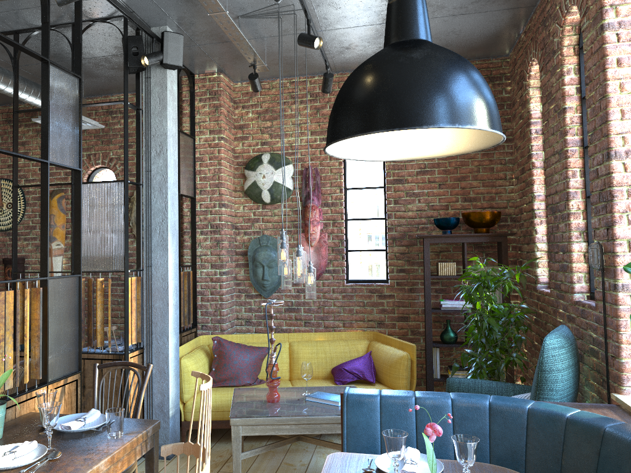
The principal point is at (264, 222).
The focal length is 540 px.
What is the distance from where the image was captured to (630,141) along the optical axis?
2.69 m

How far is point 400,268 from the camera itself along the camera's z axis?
17.0 feet

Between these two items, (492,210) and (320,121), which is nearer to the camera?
(492,210)

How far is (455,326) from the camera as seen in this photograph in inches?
198

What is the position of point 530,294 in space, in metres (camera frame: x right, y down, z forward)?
(2.18, 0.59, 4.44)

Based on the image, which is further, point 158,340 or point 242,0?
point 158,340

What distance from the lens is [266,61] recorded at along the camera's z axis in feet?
16.6

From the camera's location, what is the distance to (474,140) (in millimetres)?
1750

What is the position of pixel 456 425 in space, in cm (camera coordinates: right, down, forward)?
(93, 97, 260)

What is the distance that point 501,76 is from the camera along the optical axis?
16.5ft

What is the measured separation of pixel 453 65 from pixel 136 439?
203 cm

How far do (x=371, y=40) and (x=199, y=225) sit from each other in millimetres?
2315

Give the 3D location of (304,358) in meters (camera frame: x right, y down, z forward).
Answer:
(0.38, 1.24, 4.97)

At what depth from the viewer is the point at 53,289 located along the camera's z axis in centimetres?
315

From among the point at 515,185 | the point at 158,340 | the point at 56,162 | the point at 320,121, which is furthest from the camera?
the point at 320,121

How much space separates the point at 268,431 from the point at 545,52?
126 inches

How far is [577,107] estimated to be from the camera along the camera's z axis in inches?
134

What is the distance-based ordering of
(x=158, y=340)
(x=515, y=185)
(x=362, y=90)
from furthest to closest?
(x=515, y=185), (x=158, y=340), (x=362, y=90)

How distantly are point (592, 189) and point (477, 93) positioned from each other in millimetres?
1959

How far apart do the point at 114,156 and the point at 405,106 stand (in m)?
5.02

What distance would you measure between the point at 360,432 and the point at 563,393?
3.47 ft

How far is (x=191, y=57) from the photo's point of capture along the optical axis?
194 inches

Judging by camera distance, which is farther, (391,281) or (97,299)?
(391,281)
